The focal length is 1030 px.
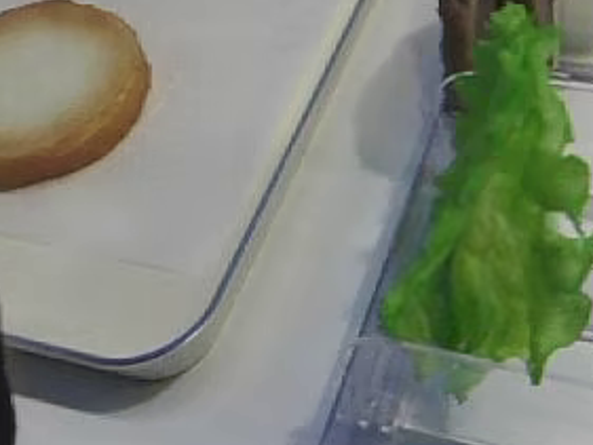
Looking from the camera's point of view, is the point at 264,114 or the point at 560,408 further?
the point at 264,114

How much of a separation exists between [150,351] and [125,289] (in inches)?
2.08

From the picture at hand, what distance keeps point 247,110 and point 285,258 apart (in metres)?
0.08

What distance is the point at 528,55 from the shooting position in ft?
0.88

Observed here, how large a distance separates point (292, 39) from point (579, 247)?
0.22 meters

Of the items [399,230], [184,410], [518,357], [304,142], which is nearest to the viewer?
[518,357]

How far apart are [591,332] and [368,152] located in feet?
0.38

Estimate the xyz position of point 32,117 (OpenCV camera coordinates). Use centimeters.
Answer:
(-10.5, -4.3, 42.3)

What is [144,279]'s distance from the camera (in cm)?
38.5

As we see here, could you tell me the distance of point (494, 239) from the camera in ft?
0.96

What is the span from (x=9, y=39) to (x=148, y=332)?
0.16 m

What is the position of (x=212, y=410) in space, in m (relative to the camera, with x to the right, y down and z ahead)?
(-0.027, 0.061, 0.350)

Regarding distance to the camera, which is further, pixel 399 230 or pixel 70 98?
pixel 70 98

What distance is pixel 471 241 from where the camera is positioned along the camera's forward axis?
292 millimetres

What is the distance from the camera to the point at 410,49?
1.425 feet

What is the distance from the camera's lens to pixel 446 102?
36.4cm

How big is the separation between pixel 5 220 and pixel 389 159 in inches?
5.95

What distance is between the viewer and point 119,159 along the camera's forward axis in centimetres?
42.3

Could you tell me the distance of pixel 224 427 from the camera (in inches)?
13.60

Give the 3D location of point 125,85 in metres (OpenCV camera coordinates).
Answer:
(-0.069, -0.056, 0.425)

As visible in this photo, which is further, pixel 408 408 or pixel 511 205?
pixel 408 408

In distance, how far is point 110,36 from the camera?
44.5 centimetres

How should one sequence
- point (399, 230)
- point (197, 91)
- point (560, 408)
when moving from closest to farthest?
point (560, 408) → point (399, 230) → point (197, 91)
